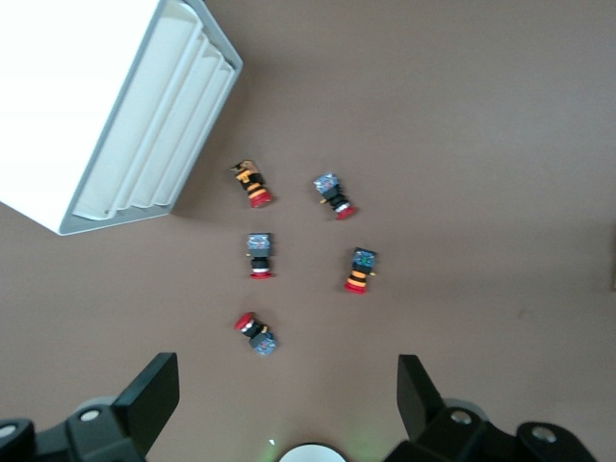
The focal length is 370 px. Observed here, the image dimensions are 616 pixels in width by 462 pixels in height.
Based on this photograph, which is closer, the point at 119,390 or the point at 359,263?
the point at 359,263

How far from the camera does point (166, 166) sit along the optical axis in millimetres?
557

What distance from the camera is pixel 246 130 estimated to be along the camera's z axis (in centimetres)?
63.6

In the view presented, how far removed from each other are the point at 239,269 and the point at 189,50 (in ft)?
1.216

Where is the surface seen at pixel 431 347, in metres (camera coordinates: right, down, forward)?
(0.221, 0.207, 0.681)

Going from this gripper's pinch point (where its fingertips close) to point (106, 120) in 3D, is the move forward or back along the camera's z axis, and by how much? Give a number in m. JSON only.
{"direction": "forward", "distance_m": 0.186}

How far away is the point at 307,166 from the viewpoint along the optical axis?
2.103 feet

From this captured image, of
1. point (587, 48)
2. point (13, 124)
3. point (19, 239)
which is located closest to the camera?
point (13, 124)

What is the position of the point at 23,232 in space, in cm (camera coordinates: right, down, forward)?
(-52.3, -0.5, 67.3)

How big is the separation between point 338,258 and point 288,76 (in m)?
0.321

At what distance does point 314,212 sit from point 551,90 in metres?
0.442

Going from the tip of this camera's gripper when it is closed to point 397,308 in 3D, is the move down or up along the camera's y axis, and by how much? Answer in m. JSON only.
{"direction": "down", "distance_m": 0.070}

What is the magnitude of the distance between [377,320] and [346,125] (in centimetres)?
34.9

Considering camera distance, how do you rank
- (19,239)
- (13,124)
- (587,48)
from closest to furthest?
(13,124), (587,48), (19,239)

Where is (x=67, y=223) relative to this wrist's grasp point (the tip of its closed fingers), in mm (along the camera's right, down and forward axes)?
(-243, -74, 222)

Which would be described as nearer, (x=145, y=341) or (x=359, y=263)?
(x=359, y=263)

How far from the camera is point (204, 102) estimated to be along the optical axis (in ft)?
1.861

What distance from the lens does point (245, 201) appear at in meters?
0.653

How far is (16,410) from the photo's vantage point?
72.4cm

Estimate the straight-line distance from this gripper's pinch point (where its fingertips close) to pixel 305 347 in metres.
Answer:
0.544

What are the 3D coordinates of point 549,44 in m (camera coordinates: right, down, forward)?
(0.388, -0.310, 0.603)

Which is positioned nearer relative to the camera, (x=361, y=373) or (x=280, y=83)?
(x=280, y=83)

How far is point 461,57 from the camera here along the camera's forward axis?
609mm

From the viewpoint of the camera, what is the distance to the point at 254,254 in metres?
0.639

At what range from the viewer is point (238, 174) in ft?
2.023

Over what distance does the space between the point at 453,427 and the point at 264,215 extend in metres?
0.574

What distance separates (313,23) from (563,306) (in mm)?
656
